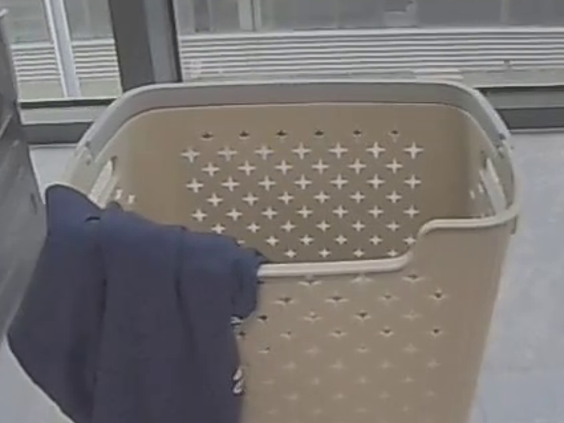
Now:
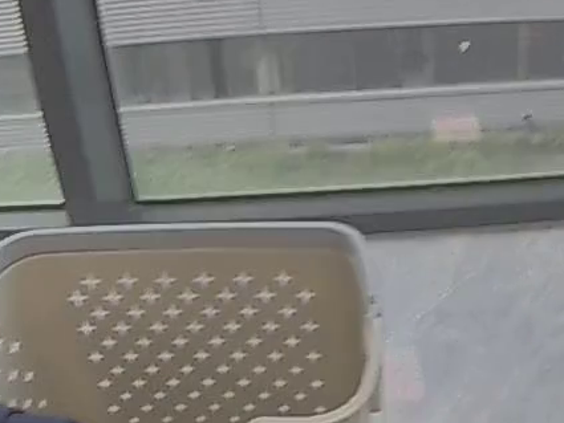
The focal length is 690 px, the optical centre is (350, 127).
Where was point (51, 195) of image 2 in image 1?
[98, 90]
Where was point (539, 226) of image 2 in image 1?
out of view
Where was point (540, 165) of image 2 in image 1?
out of view
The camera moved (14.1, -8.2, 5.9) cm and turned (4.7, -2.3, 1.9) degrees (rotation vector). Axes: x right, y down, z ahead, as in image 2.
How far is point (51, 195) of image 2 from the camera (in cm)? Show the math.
In image 1: (98, 90)
Lens distortion: too large to triangulate
Depth ≈ 131.0 cm
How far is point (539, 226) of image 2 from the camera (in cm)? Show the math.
In image 1: out of view, so can't triangulate
Depth ≈ 127.0 cm
